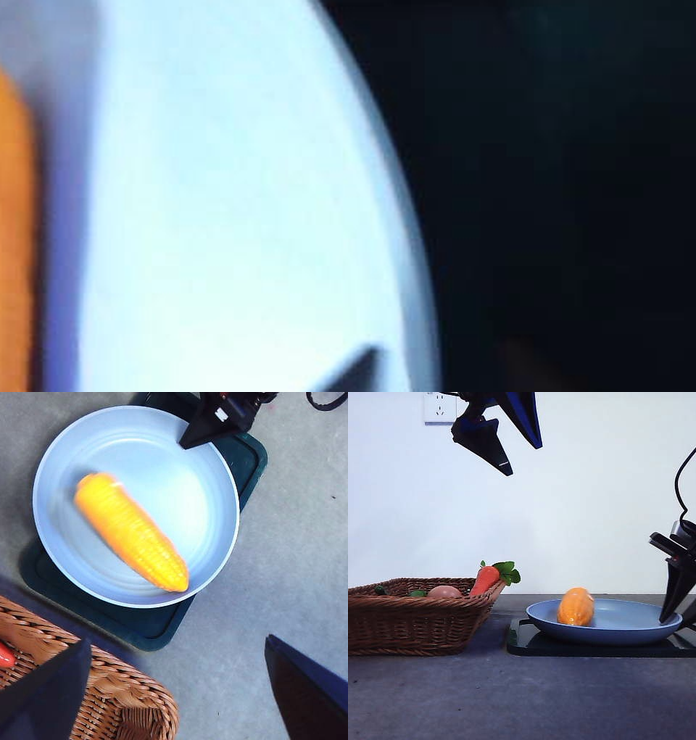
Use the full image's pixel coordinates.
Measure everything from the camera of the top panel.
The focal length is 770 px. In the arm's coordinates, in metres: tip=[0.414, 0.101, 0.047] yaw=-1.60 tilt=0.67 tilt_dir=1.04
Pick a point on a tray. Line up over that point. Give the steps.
Tray: pixel (614, 201)
Where the gripper would land: (474, 352)
Gap right in the image ~ 0.023 m
Gap up in the image ~ 0.028 m
Image right, in the arm's axes = (cos(yaw), sin(yaw)) = (cos(-1.60), sin(-1.60)) = (-0.029, -1.000)
Image up, in the arm's axes = (-sin(yaw), cos(yaw)) = (1.000, -0.029)
Move = gap right * image right + gap up * image up = 0.023 * (-0.029, -1.000) + 0.028 * (1.000, -0.029) = (0.027, -0.024) m
Target = tip + move = (0.414, 0.101) + (0.027, -0.024) = (0.441, 0.077) m
Length of the move = sqrt(0.027**2 + (-0.024)**2) = 0.036 m
Lined up already (within 0.02 m)? 0.036 >= 0.02, so no
